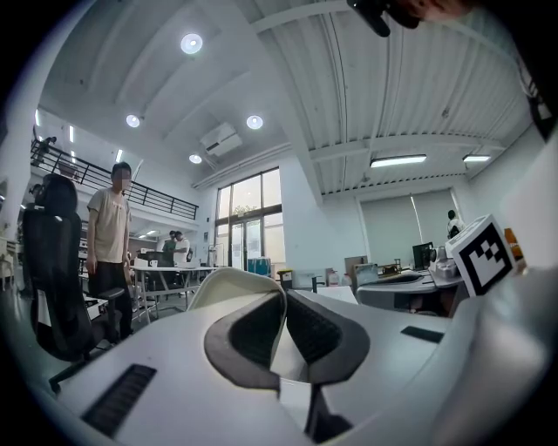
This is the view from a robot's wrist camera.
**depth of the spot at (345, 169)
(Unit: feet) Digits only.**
8.5

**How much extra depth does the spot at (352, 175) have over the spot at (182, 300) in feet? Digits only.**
2.2

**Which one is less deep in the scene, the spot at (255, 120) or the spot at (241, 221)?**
spot at (255, 120)

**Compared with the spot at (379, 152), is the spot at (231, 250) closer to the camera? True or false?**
false

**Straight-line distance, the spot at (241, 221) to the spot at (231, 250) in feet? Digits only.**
4.0

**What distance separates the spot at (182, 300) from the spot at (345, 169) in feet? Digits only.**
14.7

